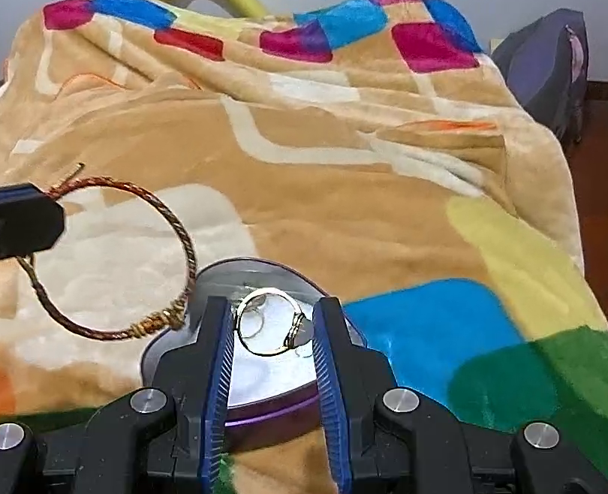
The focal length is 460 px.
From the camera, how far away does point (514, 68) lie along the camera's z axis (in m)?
1.185

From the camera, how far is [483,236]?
0.284 meters

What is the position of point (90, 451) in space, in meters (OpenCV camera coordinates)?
(-0.034, 0.034, 0.065)

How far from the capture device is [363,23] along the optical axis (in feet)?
2.100

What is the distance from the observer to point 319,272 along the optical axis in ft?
0.900

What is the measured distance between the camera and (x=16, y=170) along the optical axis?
0.377 meters

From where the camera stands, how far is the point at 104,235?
0.311m

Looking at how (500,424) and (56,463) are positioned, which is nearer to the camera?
(56,463)

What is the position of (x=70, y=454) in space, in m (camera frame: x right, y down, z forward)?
(-0.040, 0.038, 0.068)

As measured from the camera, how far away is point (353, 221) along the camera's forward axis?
30.5 centimetres

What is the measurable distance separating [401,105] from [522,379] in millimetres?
407

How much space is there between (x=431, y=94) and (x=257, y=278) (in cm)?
42.0

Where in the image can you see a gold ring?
(269, 323)

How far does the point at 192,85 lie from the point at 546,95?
1.046 m

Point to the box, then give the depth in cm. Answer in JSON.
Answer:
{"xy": [261, 396], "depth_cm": 18.2}

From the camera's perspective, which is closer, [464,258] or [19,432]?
[19,432]

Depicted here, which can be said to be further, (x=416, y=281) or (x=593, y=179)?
(x=593, y=179)

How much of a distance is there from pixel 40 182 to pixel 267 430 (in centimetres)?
30.0

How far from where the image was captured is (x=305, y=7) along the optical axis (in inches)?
51.25
